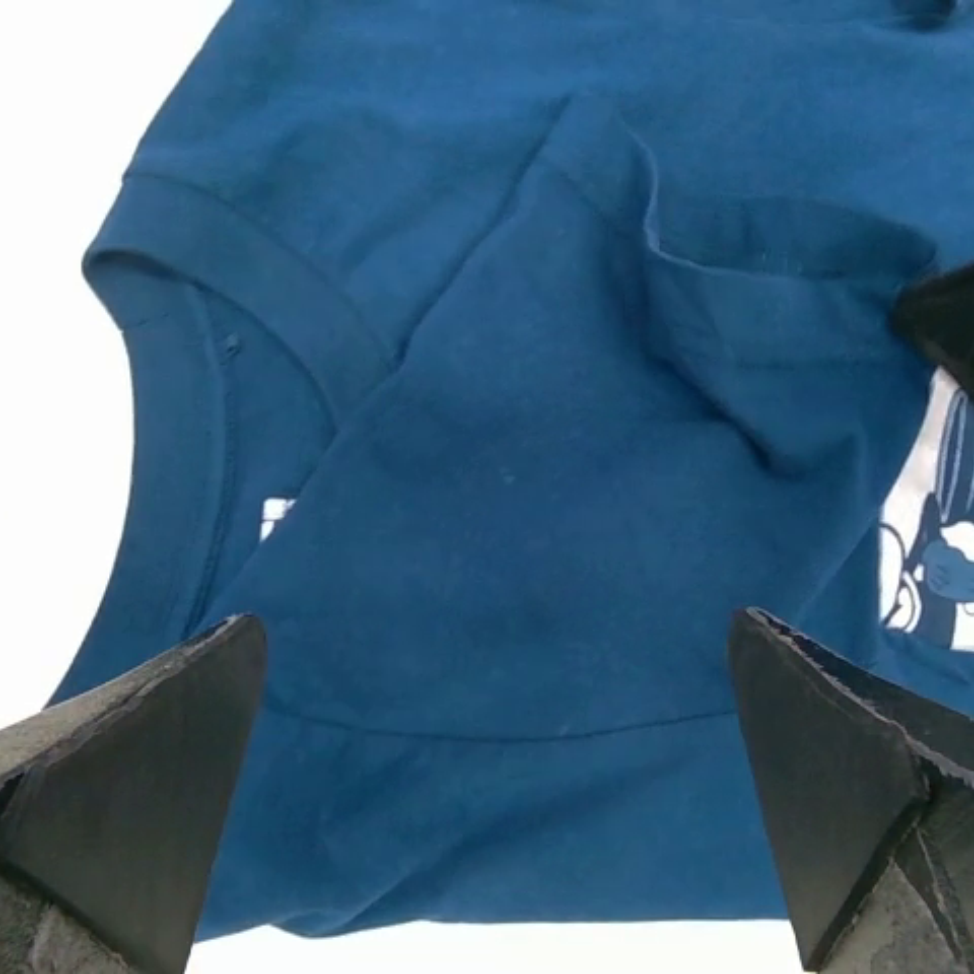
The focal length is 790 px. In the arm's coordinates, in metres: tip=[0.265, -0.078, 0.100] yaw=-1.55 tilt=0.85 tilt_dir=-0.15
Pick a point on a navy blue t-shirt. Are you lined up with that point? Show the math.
Navy blue t-shirt: at (498, 295)
Where the gripper would land if lowered straight down: (455, 575)
Offset right in the picture ≈ 0.013 m
Offset up in the picture ≈ 0.082 m
Picture right, in the arm's axes = (cos(yaw), sin(yaw)) = (cos(-1.55), sin(-1.55)) = (0.021, -1.000)
Picture up, in the arm's axes = (-sin(yaw), cos(yaw)) = (1.000, 0.021)
Move = offset right * picture right + offset up * picture up = 0.013 * (0.021, -1.000) + 0.082 * (1.000, 0.021) = (0.082, -0.011) m
New position = tip + move = (0.265, -0.078) + (0.082, -0.011) = (0.347, -0.089) m
Length of the move = sqrt(0.082^2 + (-0.011)^2) = 0.083 m
Lined up (within 0.02 m)? 0.083 >= 0.02, so no
